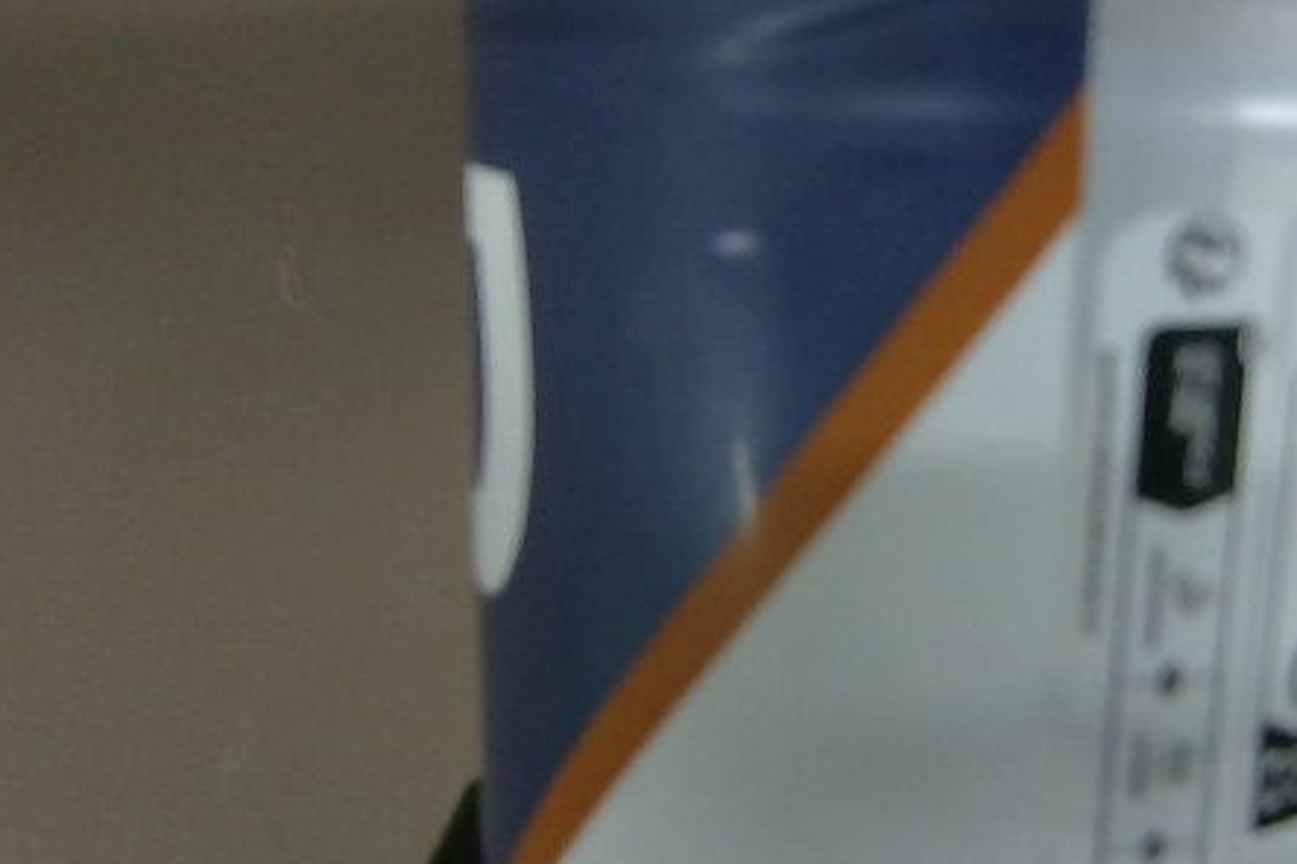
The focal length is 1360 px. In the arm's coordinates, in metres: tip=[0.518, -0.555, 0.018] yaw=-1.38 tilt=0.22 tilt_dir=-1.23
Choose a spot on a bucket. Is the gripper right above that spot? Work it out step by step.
Bucket: at (991, 124)
Where the gripper would land: (850, 755)
Offset right in the image ≈ -0.016 m (measured parallel to the ground, though from here the point appears right of the landing spot)
Offset up in the image ≈ 0.074 m
Image right, in the arm's axes = (cos(yaw), sin(yaw)) = (cos(-1.38), sin(-1.38)) = (0.190, -0.982)
Image up, in the arm's axes = (-sin(yaw), cos(yaw)) = (0.982, 0.190)
Move = offset right × image right + offset up × image up = -0.016 × (0.190, -0.982) + 0.074 × (0.982, 0.190) = (0.070, 0.030) m
Target = tip + move = (0.518, -0.555) + (0.070, 0.030) = (0.588, -0.525) m
Length of the move = √(0.070² + 0.030²) = 0.076 m
Lined up (within 0.02 m)? 0.076 ≥ 0.02, so no
